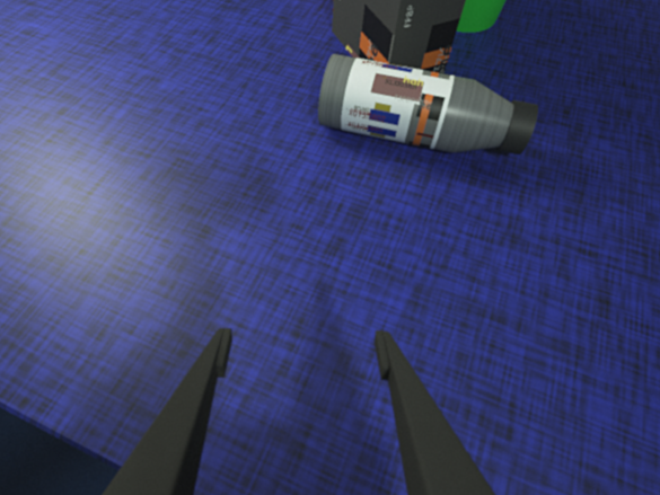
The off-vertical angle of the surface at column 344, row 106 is 19°.
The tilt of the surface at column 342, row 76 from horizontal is 25°.
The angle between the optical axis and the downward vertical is 34°.
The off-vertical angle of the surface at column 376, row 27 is 0°.
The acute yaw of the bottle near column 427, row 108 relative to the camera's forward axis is 79°.
